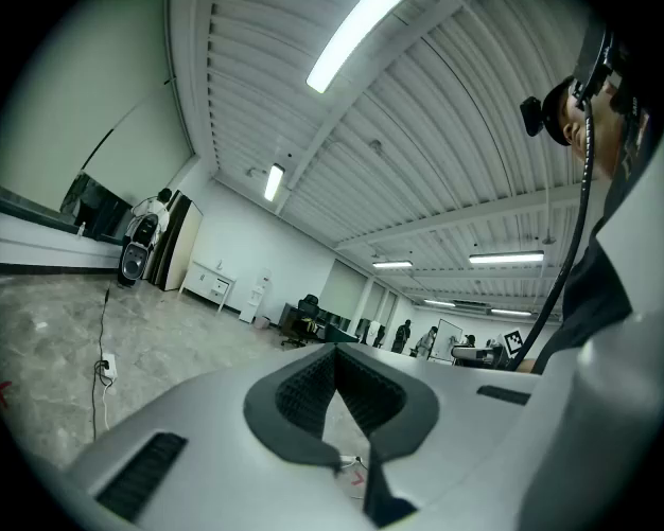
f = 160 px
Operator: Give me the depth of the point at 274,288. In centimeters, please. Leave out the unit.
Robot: 409.3
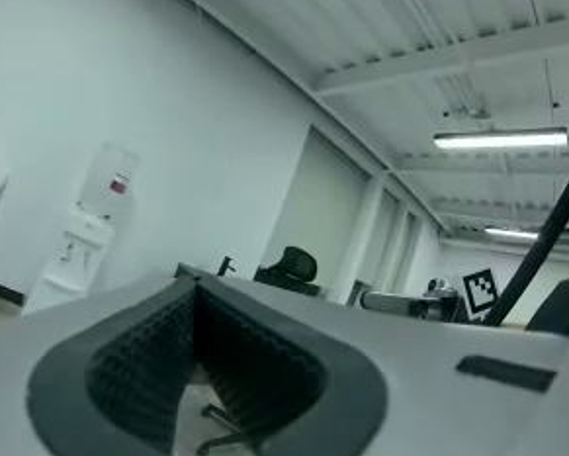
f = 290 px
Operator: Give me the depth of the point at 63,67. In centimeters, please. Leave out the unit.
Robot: 139.6
